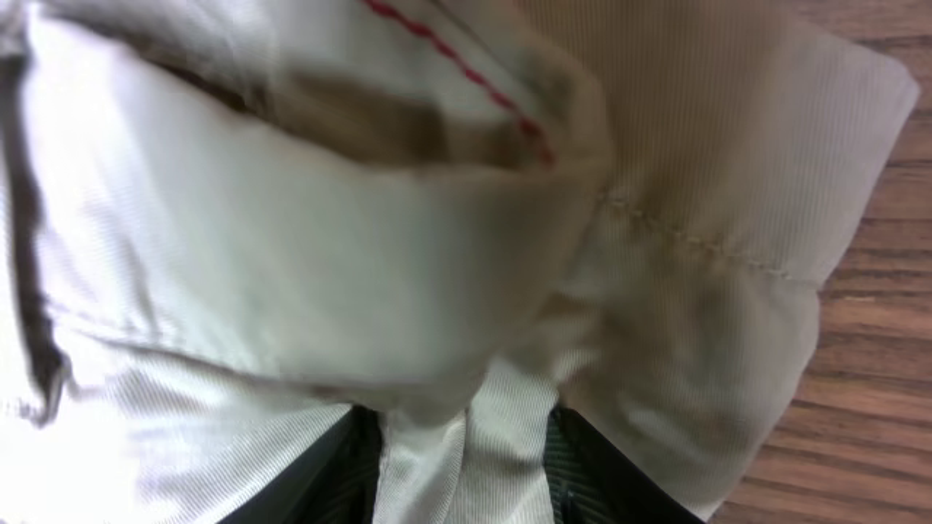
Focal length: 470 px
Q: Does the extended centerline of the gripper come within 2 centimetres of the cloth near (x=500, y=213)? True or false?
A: false
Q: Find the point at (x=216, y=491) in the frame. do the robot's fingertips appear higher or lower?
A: The robot's fingertips are higher in the frame.
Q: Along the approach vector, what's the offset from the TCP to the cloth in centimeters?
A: Roughly 1.0 centimetres ahead of the tips.
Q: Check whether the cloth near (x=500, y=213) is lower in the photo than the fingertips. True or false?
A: False.
